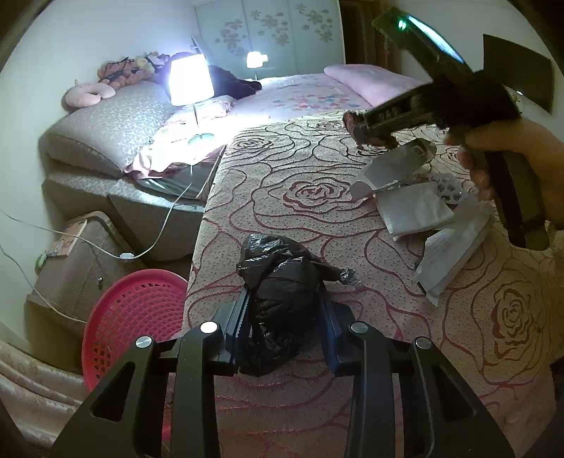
> Looking at this photo, what's the depth of the rose-patterned bed cover at pixel (282, 169)?
around 9.2 inches
> I need to know if the blister sheet at pixel (448, 187) is closer than 4 inches to the camera.
no
> i need the depth for the surface at (182, 170)
around 27.1 inches
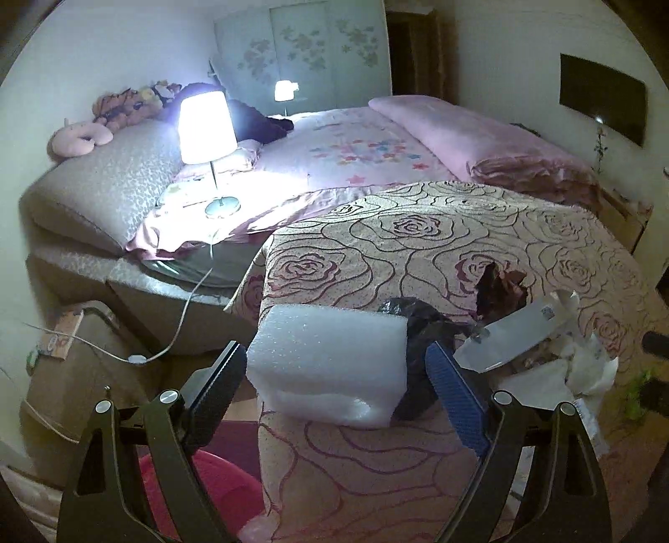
> Looking at this photo, what's the depth of the surface at (409, 146)?
around 36.7 inches
> I need to know if the surface at (236, 102) is closer than 72 inches to the camera.
yes
> i need the depth for the foam block at pixel (330, 366)
around 4.3 inches
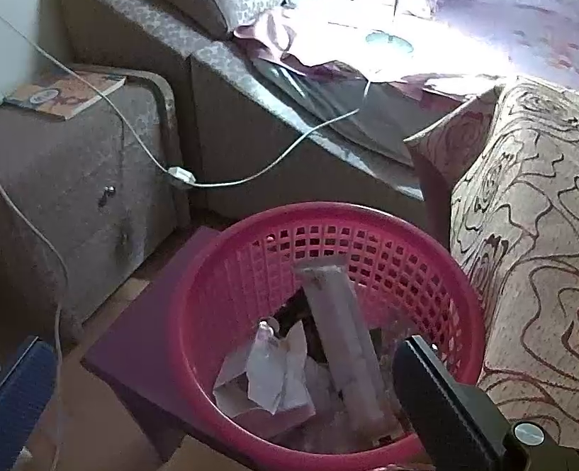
> Looking at this photo, what's the depth of the long pale wrapper at pixel (345, 341)?
around 12.9 inches
> I need to know if the surface at (23, 406) is closer than 8 inches to the camera.
yes
> i need the depth for the surface at (425, 423)
around 3.6 inches
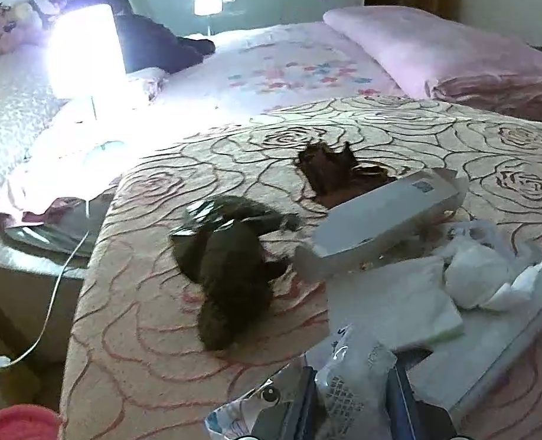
> Looking at this photo, what's the depth of the folded pink quilt at pixel (468, 58)?
around 29.4 inches
> I need to know if the flat grey package at pixel (515, 335) is closer than 9 inches to the camera.
yes
> i need the depth for the lit lamp at pixel (84, 52)
around 24.9 inches
